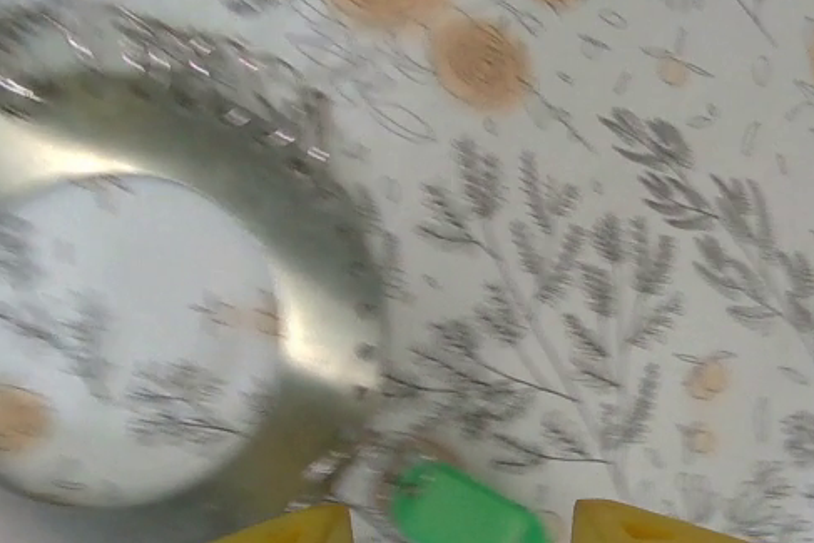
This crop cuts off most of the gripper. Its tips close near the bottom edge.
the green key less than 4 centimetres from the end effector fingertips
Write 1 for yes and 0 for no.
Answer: 0
